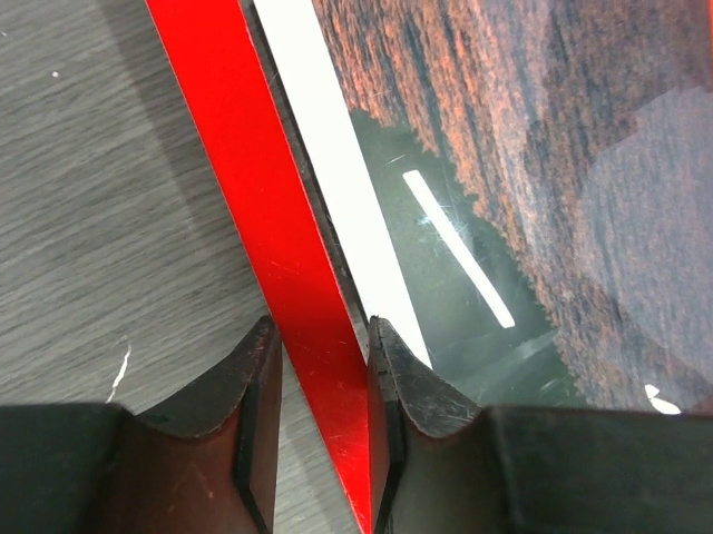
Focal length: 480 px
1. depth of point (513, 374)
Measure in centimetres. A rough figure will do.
19 cm
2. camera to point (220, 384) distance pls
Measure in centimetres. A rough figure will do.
9 cm
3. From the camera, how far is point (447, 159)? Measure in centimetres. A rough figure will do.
16 cm
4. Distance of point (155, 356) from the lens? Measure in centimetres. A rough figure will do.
15 cm
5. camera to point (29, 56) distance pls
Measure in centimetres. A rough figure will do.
13 cm
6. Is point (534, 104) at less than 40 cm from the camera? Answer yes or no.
Yes
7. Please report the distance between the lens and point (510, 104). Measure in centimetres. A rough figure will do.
16 cm
